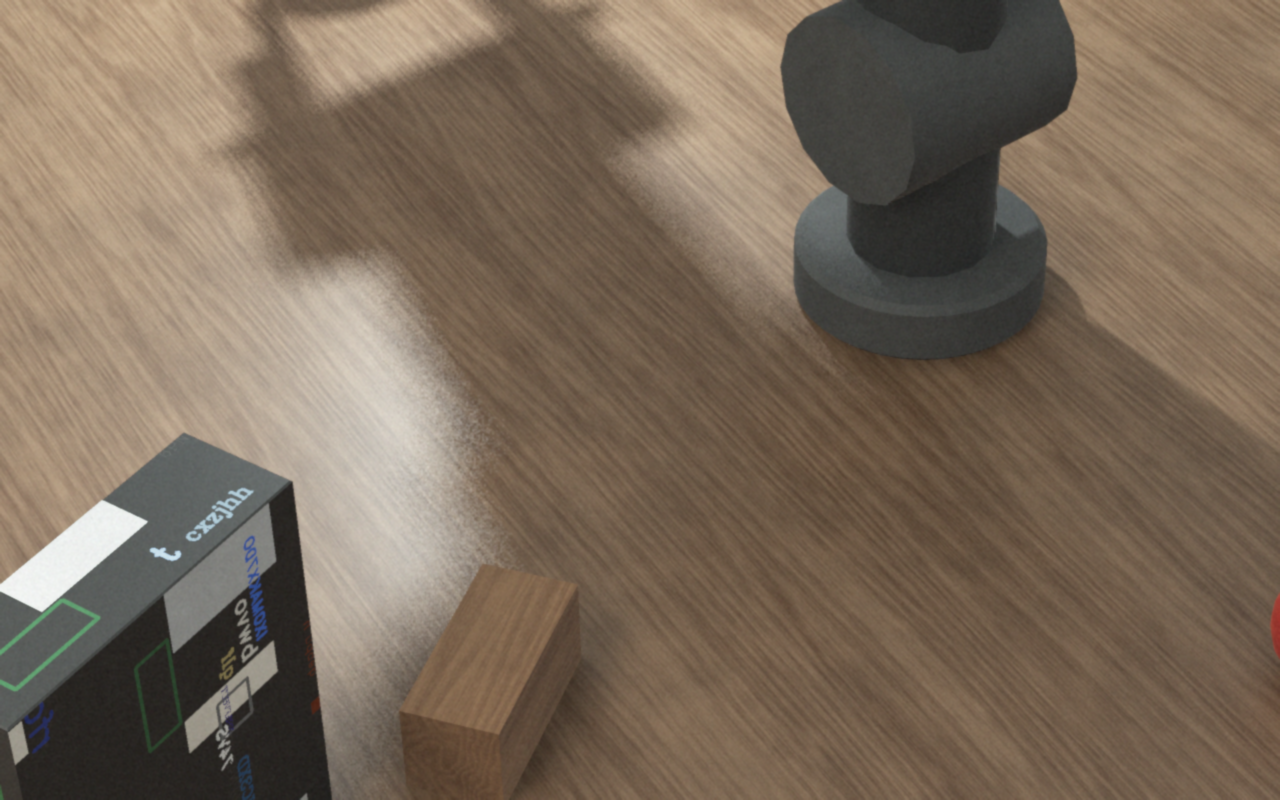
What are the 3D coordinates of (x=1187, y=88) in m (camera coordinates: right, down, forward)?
(0.314, -0.179, 1.729)

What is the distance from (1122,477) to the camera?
1468mm

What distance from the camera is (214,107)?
173.4 centimetres

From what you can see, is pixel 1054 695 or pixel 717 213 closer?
pixel 1054 695

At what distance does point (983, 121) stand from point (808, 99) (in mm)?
91

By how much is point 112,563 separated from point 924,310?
1.706 feet

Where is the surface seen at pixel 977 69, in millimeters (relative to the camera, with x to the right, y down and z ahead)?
(163, -160, 1458)

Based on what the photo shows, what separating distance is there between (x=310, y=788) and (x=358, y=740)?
6.8cm

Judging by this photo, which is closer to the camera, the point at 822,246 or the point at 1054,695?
the point at 1054,695

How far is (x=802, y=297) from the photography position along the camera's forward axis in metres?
1.57

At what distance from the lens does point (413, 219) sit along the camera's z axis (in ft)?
5.40

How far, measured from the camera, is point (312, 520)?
57.31 inches

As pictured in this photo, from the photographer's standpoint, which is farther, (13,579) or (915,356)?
(915,356)

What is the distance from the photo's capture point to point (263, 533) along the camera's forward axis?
1175mm

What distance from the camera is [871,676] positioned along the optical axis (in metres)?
1.36

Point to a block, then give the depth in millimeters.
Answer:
[491,685], 1300 millimeters

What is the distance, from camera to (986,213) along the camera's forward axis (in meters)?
1.53

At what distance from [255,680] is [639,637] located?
0.24m
